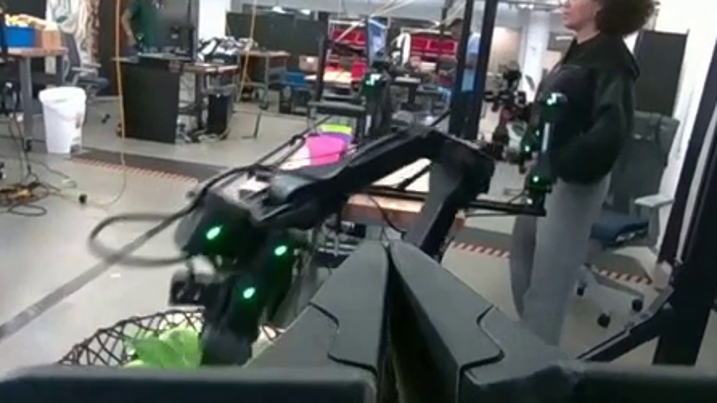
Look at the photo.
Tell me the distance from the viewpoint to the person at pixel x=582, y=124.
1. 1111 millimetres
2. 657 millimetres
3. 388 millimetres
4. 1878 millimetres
4. 1878 millimetres
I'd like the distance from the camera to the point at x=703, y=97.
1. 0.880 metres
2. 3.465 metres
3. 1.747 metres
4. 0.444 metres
2. 3.465 metres
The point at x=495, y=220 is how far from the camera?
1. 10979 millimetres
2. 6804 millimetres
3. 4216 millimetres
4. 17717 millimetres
3. 4216 millimetres
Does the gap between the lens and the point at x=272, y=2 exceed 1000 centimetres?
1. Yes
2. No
2. No
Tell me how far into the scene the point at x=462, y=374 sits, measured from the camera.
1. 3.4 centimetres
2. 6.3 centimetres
2. 6.3 centimetres
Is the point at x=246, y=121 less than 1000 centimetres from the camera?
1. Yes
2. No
1. Yes
